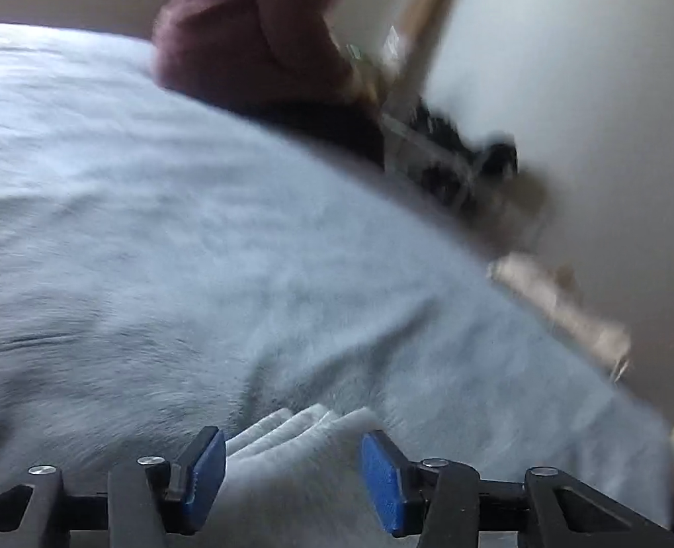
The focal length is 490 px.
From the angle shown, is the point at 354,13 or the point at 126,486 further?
the point at 354,13

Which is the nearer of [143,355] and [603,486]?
[143,355]

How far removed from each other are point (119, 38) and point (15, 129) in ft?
3.137

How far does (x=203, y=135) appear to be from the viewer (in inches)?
27.37

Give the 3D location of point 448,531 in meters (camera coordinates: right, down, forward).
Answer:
(0.019, 0.042, 0.073)

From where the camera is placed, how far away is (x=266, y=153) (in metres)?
0.737

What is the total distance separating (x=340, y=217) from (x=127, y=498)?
569 mm

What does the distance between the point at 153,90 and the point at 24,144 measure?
1.385 ft

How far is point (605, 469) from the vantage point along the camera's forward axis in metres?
0.395

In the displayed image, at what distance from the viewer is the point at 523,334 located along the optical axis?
1.885ft

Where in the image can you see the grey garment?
(286, 429)

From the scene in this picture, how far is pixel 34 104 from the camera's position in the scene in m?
0.558

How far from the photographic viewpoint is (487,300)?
616 mm

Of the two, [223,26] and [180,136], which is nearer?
[180,136]

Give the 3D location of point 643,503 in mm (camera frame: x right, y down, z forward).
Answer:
(302, 209, 373)

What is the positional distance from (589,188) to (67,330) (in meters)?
1.726

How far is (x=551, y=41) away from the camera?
5.372ft

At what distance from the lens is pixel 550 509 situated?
77 millimetres
